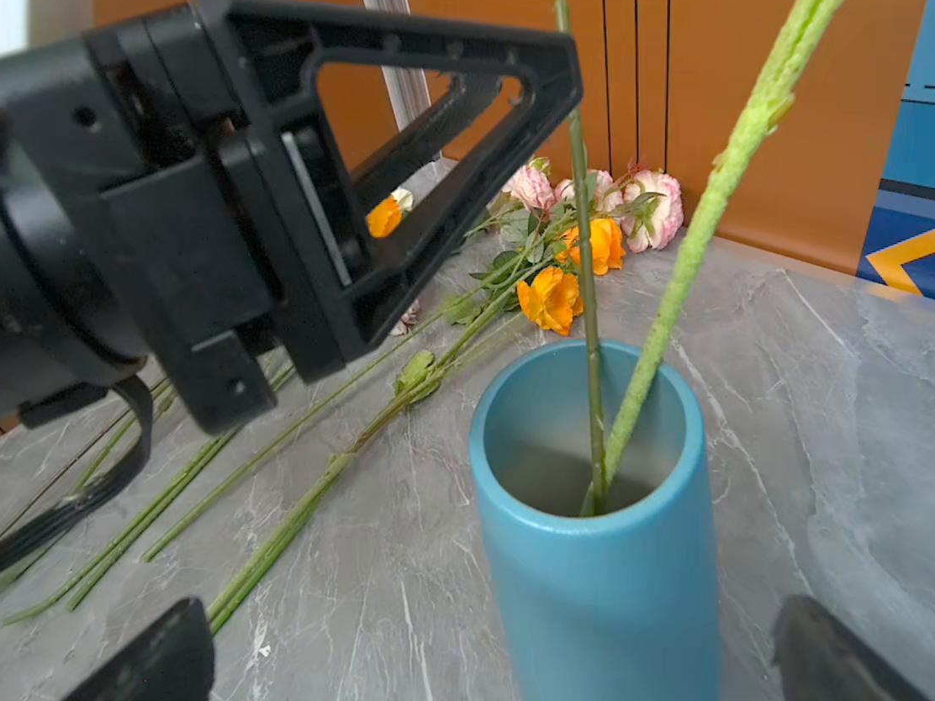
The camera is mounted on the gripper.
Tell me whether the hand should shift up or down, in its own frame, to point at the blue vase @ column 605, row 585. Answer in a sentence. For pointing at the blue vase @ column 605, row 585, the required vertical shift in the gripper frame is down.
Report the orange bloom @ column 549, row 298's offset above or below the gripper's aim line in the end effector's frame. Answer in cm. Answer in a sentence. The gripper's vertical error to the orange bloom @ column 549, row 298, expressed in its own frame, is 14.4 cm down.
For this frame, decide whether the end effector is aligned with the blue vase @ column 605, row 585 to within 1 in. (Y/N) N.
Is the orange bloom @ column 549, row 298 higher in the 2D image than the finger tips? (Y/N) Y.
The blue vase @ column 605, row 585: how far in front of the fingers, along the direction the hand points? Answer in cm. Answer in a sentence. The along-axis distance from the fingertips to the blue vase @ column 605, row 585 works out to 4.5 cm.
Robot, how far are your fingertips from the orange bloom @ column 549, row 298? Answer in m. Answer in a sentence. The orange bloom @ column 549, row 298 lies roughly 0.427 m from the fingertips.
